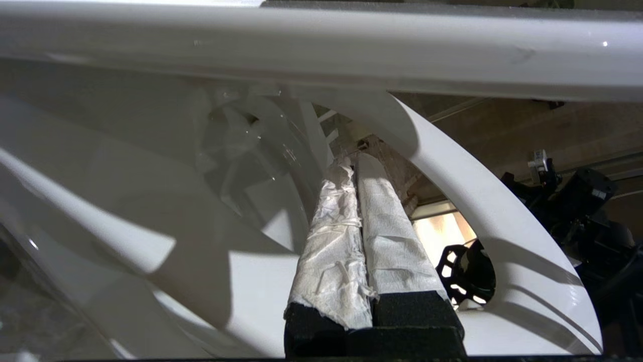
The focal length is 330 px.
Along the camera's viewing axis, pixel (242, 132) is 19.9 in out.
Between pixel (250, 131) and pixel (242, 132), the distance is 0.5 in.
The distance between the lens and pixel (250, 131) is 20.0 in.
